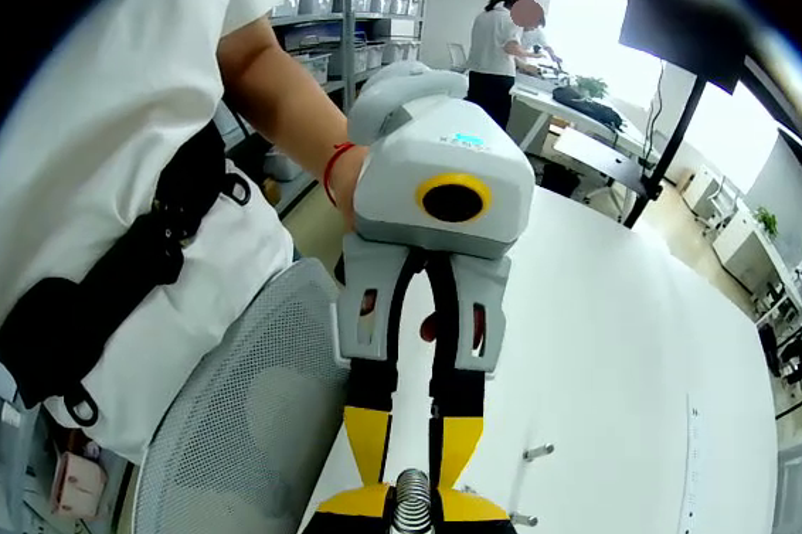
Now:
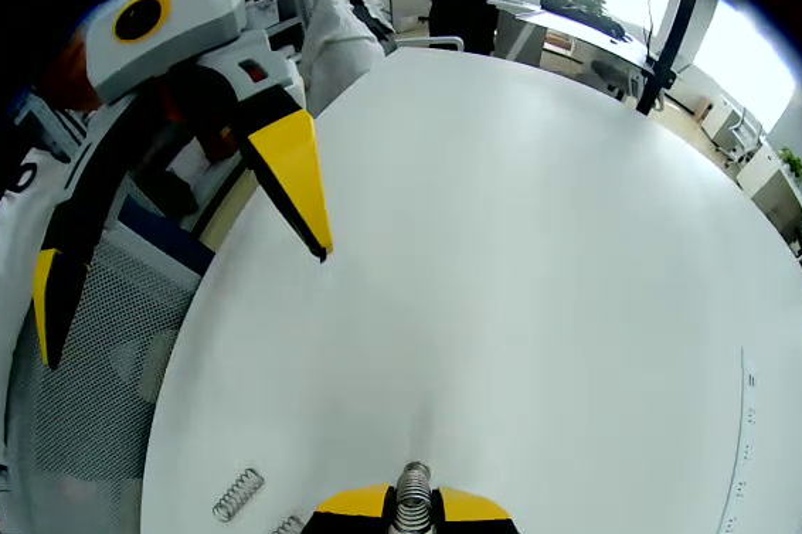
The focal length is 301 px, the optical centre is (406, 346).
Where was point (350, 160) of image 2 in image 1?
hidden
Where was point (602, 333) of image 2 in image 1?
[603, 382]
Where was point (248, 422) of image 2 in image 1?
hidden
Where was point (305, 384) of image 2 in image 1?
hidden
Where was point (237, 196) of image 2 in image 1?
hidden
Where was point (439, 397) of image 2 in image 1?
[536, 411]
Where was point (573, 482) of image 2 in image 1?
[596, 453]
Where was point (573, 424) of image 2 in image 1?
[592, 425]
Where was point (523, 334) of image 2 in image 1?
[568, 382]
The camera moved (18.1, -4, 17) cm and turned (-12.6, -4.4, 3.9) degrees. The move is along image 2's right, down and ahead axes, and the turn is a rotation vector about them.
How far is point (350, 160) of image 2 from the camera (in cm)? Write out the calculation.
In image 1: hidden, so can't triangulate
Depth by eye ≈ 25.1 cm
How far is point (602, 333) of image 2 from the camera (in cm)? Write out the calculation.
In image 1: (603, 382)
Lens distortion: too large to triangulate
Depth by eye ≈ 19.6 cm
